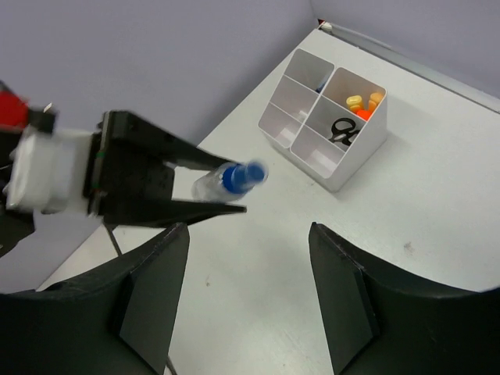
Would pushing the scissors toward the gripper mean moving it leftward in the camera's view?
yes

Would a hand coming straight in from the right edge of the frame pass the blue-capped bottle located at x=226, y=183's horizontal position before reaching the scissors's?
no

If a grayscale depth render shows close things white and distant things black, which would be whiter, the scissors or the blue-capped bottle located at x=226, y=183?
the blue-capped bottle

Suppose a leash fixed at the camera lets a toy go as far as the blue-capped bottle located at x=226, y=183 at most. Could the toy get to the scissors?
no

